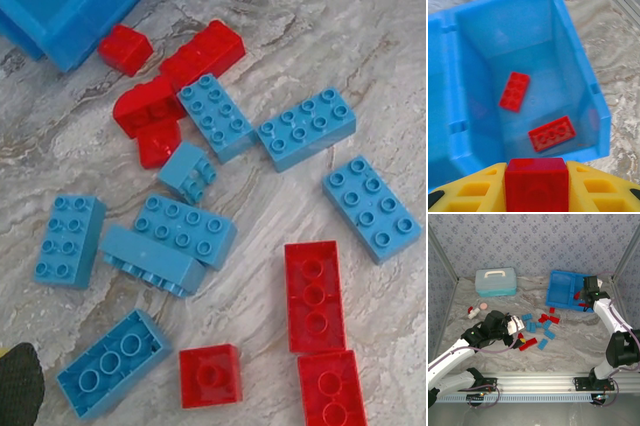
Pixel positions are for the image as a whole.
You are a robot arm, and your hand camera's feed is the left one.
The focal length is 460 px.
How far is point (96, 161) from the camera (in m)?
0.358
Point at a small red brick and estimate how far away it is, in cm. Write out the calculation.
Location: (210, 375)
Edge pixels: (180, 378), (239, 374)
Span in the image = sqrt((239 - 180)^2 + (378 - 374)^2) = 59 px
Real span: about 3.4 cm
Depth = focal length * real span / span in the image = 460 * 3.4 / 59 = 26.5 cm
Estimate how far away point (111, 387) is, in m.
0.277
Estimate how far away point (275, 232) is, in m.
0.309
